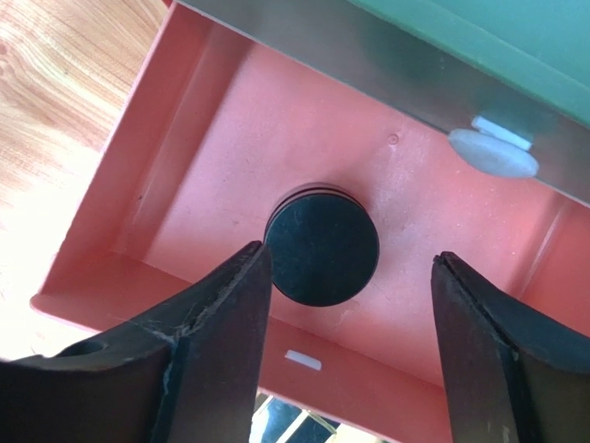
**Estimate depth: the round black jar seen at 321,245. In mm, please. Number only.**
203

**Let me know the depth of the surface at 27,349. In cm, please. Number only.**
30.3

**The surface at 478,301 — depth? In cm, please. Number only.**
9.5

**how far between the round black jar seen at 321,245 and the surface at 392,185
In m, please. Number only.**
0.068

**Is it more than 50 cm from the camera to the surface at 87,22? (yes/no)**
No.

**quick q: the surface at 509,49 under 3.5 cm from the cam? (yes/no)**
No.

